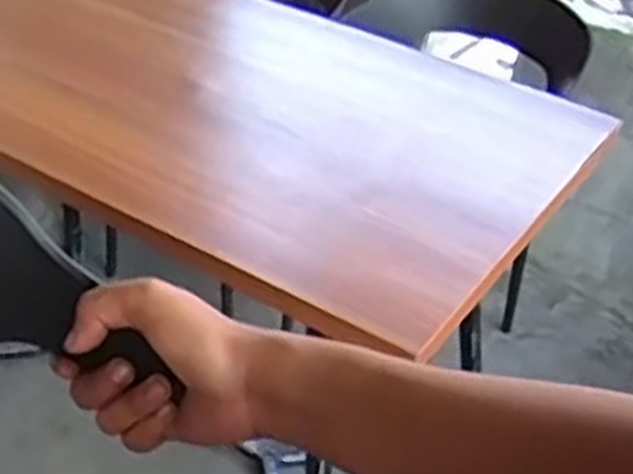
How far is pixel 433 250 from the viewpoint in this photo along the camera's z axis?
1197 mm

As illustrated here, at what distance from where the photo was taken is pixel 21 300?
51.5 cm

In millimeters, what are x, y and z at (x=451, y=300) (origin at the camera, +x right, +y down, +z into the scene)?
(150, 73, 1120)

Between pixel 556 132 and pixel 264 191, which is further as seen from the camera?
pixel 556 132

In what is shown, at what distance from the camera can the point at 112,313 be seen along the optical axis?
48.0cm

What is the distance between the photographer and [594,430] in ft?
1.438

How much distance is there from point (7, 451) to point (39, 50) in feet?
2.301

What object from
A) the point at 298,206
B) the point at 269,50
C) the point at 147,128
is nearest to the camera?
the point at 298,206

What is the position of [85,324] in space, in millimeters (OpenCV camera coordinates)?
(-117, 44, 486)

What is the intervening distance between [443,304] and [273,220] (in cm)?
23.5

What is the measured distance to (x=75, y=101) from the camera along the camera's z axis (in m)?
1.402

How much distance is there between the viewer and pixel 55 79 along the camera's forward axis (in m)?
1.463

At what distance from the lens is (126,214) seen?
120.3 centimetres

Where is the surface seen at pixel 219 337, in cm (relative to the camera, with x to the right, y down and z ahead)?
(-4.8, 4.9, 47.8)

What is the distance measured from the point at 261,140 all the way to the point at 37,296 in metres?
0.871

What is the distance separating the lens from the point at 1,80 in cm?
144.8

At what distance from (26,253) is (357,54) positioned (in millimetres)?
1129

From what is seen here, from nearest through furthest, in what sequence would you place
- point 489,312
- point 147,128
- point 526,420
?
point 526,420
point 147,128
point 489,312

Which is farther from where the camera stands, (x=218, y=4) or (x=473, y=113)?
(x=218, y=4)

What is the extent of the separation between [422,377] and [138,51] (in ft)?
3.844

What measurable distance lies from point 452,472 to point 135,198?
0.830 metres

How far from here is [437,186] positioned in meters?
1.308

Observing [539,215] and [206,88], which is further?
[206,88]
